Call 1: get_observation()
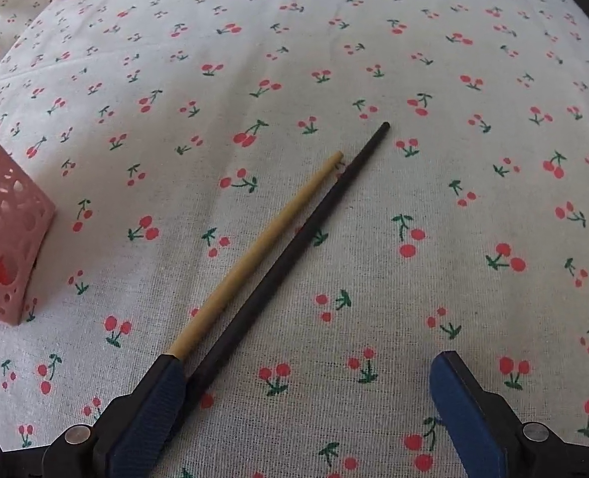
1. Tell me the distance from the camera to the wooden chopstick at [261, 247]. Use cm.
Somewhere near 13.9 cm.
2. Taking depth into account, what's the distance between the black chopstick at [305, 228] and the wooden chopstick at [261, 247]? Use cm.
They're about 1.8 cm apart.
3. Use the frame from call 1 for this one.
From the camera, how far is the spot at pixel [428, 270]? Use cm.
Maybe 12.9 cm.
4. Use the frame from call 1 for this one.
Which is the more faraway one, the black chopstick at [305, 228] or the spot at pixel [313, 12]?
Farther: the spot at pixel [313, 12]
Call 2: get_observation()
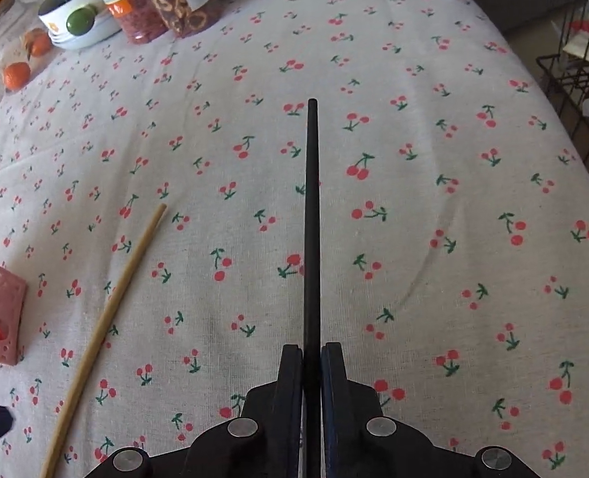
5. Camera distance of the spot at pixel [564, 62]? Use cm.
Looks like 28.4 cm.
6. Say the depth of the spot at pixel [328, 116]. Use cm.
It's roughly 21.8 cm from the lens.
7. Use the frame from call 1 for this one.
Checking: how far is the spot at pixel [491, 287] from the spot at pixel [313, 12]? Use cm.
Close to 20.6 cm.
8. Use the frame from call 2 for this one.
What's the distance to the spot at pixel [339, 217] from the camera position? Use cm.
It's about 18.6 cm away.
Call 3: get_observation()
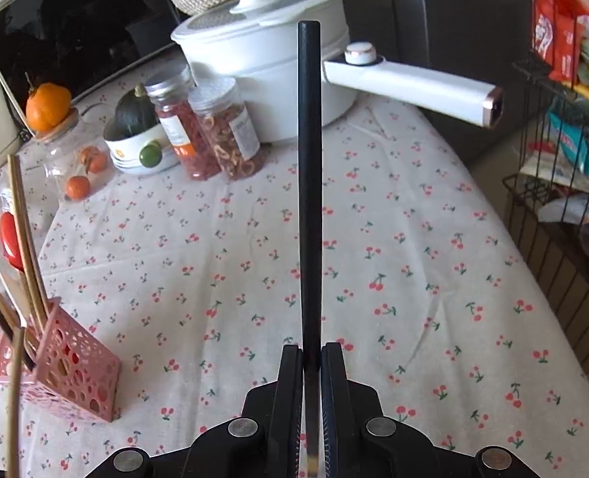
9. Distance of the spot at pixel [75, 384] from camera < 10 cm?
No.
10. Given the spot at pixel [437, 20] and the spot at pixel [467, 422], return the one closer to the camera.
It's the spot at pixel [467, 422].
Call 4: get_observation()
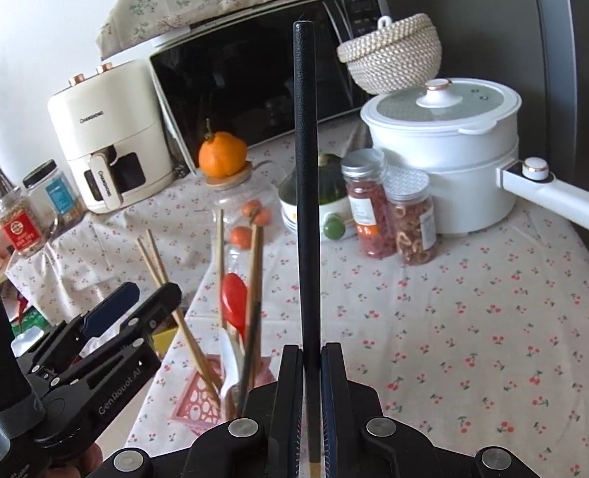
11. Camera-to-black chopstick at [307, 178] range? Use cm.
About 9.5 cm from the camera.
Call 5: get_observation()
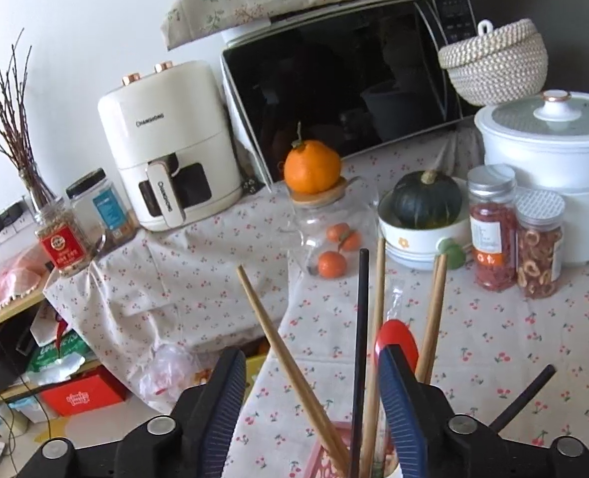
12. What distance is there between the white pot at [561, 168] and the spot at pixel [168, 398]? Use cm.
About 74.9 cm, straight-line.
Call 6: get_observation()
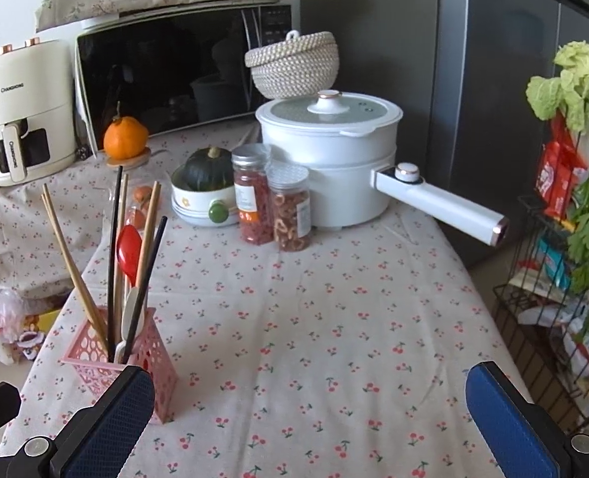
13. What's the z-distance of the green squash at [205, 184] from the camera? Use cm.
Maybe 59.8 cm.
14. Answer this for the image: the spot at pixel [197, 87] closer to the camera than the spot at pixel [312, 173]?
No.
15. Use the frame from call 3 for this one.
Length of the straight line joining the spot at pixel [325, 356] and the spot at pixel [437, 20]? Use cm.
Close to 61.4 cm.
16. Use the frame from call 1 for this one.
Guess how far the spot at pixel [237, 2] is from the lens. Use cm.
Maybe 23.5 cm.
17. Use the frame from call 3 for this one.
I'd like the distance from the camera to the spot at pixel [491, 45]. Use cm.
61.6 cm, roughly.
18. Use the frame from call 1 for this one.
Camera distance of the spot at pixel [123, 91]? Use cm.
About 20.0 cm from the camera.
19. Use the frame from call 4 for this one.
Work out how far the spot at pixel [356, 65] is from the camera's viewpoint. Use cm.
It's roughly 53.9 cm from the lens.
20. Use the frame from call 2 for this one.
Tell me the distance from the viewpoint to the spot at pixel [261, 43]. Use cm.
The spot at pixel [261, 43] sits about 26.9 cm away.
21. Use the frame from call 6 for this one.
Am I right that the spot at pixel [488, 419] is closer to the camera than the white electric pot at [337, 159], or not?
Yes.
